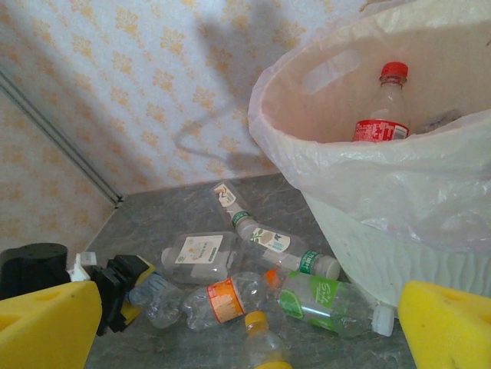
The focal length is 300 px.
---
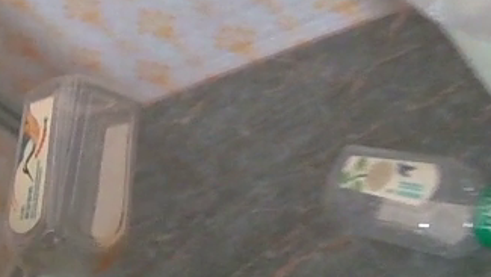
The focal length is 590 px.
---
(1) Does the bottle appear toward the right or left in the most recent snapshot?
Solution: right
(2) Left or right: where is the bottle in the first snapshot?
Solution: right
